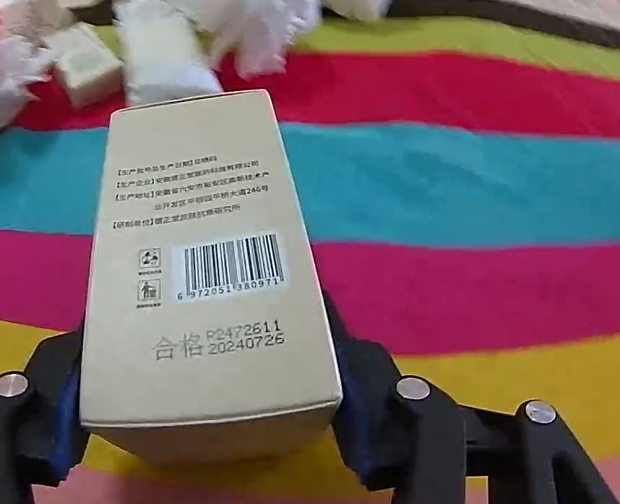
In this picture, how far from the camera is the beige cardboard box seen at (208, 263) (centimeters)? 9.6 centimeters
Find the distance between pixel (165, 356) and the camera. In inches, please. 3.3 inches
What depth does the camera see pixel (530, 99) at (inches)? 8.6 inches
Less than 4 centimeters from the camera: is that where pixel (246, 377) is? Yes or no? no
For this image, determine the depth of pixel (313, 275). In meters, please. 0.096 meters
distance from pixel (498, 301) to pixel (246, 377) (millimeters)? 106 millimeters
